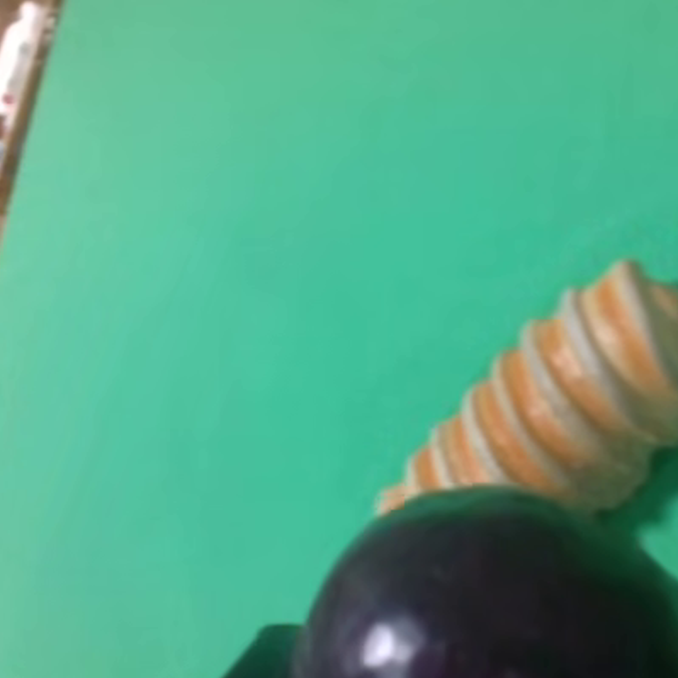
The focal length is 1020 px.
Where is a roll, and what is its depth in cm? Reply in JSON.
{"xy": [565, 403], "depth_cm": 30.4}
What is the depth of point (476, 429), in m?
0.326
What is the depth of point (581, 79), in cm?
38.1
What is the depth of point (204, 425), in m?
0.510
